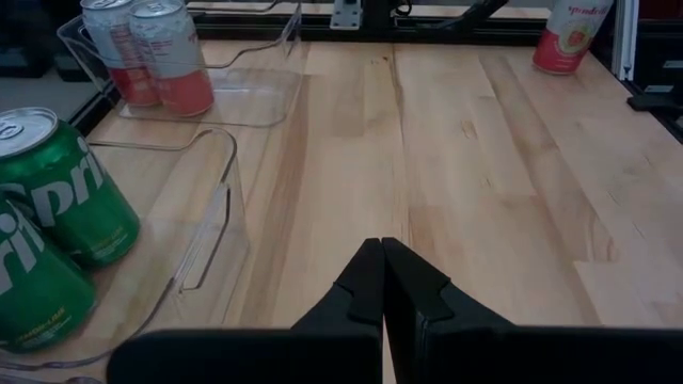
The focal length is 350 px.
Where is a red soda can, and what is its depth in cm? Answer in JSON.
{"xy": [577, 17], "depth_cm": 44.9}
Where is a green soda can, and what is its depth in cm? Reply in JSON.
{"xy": [46, 287], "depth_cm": 22.9}
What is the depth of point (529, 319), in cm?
26.7
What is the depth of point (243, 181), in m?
0.370
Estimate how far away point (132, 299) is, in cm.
27.8
